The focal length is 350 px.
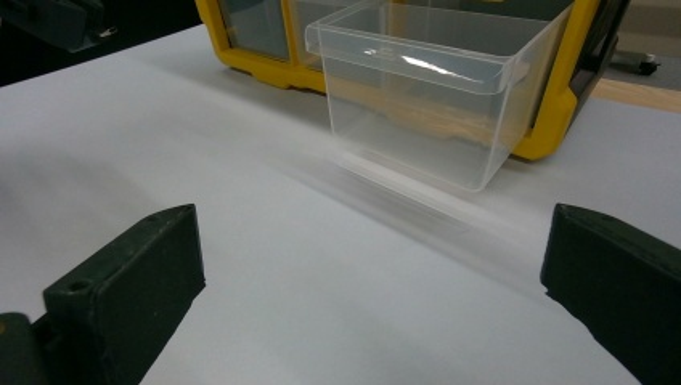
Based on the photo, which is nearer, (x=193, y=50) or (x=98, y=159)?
(x=98, y=159)

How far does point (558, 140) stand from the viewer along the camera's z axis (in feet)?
0.74

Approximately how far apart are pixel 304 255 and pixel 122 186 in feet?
0.56

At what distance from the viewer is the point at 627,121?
0.930ft

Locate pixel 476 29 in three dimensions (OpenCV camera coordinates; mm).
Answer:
(83, -99, 211)

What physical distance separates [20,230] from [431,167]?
287 millimetres

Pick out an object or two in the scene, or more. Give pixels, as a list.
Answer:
- clear drawer (434, 89)

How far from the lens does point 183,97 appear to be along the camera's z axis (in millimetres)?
395

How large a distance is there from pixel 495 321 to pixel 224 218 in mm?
173

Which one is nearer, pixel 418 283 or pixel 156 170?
pixel 418 283

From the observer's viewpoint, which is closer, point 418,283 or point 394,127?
point 418,283

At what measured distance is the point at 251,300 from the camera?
0.606ft

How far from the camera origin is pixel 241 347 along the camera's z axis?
16.6 centimetres

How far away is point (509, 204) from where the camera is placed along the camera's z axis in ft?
0.73

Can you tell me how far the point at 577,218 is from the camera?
74mm

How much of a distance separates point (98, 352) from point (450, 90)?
0.17 m

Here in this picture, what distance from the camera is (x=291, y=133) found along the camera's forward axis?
0.31 meters

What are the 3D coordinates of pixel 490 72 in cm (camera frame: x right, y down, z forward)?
(6.4, -5.1, 14.8)
